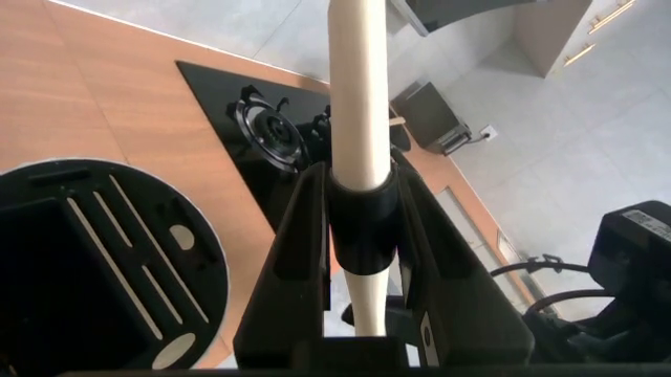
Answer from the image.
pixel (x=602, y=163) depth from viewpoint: 62.1 in
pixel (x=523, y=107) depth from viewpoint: 66.8 in
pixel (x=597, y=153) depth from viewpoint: 62.3 in
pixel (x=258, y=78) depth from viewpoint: 35.3 in
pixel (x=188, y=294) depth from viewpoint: 8.1 in
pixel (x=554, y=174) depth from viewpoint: 65.6 in
